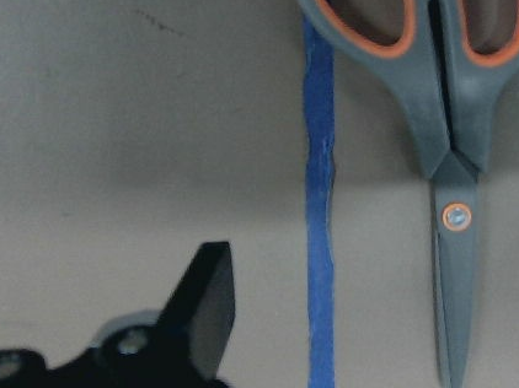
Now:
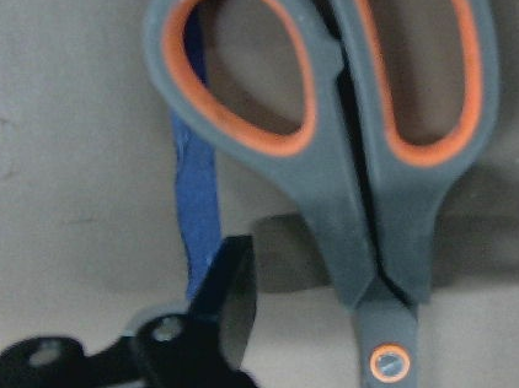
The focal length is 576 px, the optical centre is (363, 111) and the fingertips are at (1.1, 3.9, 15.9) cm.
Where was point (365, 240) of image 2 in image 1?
[443, 121]
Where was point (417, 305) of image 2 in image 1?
[478, 172]
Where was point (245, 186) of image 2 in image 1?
[354, 85]
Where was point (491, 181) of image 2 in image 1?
out of view
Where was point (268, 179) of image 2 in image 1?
[377, 75]
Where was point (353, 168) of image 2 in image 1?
[437, 68]
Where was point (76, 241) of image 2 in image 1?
[227, 126]
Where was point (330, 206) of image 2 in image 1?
[420, 95]
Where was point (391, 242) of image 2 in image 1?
[462, 124]
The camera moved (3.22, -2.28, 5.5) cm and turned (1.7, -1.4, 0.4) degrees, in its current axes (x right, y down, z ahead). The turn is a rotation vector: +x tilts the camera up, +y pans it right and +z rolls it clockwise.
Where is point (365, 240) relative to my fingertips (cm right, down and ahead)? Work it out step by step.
Match in image 1: (443, 121)
Lens distortion: small
Corrected for the turn = (443, 121) rotated by (-1.7, 1.4, -0.4) degrees = (458, 138)
Shift in y = 138 - 240 = -102 px
Pixels from centre = 138 - 111 = 27 px
Depth = (focal length × move down - pixels from centre × move ahead) / shift = (576 × (-2.28) - 27 × 5.5) / (-102) = (-1313.28 - 148.5) / (-102) = -1461.78 / (-102) = 14.3 cm
Right of the camera = (x - centre x) × depth / focal length = (365 - 363) × 14.3 / 576 = 0.0 cm
Down from the camera = (y - centre y) × depth / focal length = (240 - 111) × 14.3 / 576 = 3.2 cm
Offset = (right, down, depth) - fingertips = (0.0, 3.2, 14.3) - (1.1, 3.9, 15.9) = (-1.1, -0.7, -1.6) cm
Between the fingers? yes
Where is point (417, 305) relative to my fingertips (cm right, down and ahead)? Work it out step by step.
Match in image 1: (478, 172)
Lens distortion: small
Corrected for the turn = (478, 172) rotated by (-1.7, 1.4, -0.4) degrees = (494, 189)
Shift in y = 189 - 305 = -116 px
Pixels from centre = 189 - 111 = 78 px
Depth = (focal length × move down - pixels from centre × move ahead) / shift = (576 × (-2.28) - 78 × 5.5) / (-116) = (-1313.28 - 429) / (-116) = -1742.28 / (-116) = 15.0 cm
Right of the camera = (x - centre x) × depth / focal length = (417 - 363) × 15.0 / 576 = 1.4 cm
Down from the camera = (y - centre y) × depth / focal length = (305 - 111) × 15.0 / 576 = 5.1 cm
Offset = (right, down, depth) - fingertips = (1.4, 5.1, 15.0) - (1.1, 3.9, 15.9) = (0.3, 1.2, -0.9) cm
Between the fingers? yes
